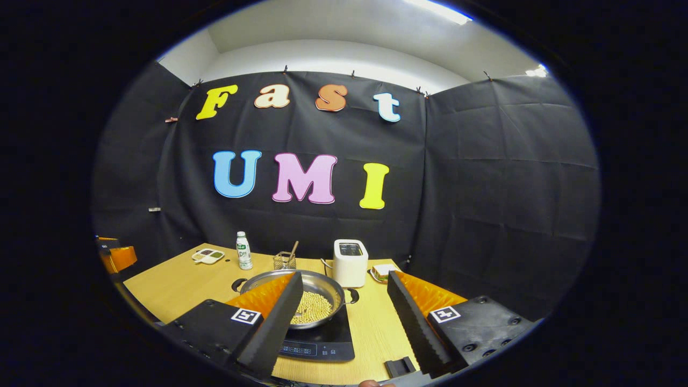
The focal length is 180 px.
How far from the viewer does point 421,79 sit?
1173 millimetres

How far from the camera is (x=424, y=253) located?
1.03 meters

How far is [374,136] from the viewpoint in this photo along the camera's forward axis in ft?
3.48

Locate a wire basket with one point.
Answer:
(284, 260)

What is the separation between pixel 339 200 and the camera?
102.8cm

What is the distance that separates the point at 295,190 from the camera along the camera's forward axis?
0.98 meters

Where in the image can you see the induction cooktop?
(322, 344)

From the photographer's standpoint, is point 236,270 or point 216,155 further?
point 216,155

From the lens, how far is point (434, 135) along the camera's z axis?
107.4 cm

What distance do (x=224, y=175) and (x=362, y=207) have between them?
0.90 m

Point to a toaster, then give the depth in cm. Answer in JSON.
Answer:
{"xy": [350, 262], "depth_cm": 57.4}

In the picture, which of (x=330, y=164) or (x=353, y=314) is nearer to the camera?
(x=353, y=314)

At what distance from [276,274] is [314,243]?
0.54 m

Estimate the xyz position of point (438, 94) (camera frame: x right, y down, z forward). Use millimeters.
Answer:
(777, -967, 1017)

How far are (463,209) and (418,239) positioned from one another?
0.41m

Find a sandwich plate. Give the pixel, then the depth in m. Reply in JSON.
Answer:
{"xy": [382, 271], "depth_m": 0.651}

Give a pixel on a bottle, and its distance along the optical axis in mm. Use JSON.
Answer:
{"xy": [244, 251], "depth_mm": 631}

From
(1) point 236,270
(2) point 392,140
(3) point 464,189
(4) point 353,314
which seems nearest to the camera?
(4) point 353,314

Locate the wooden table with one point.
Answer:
(177, 282)

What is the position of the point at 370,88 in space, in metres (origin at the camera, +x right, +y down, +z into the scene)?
(0.192, -0.949, 1.055)

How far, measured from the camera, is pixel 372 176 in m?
1.06

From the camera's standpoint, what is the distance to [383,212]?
1.08m

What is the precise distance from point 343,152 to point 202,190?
96.2 centimetres
